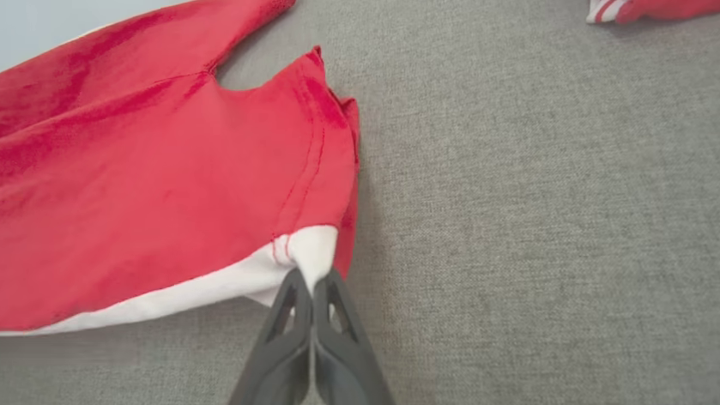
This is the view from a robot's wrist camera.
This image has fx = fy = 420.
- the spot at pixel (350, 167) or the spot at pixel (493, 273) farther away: spot at pixel (350, 167)
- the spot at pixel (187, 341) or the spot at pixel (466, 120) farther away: spot at pixel (466, 120)
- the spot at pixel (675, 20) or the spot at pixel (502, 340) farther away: spot at pixel (675, 20)
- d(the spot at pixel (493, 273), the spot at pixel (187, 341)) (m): 0.118
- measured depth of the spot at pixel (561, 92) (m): 0.187
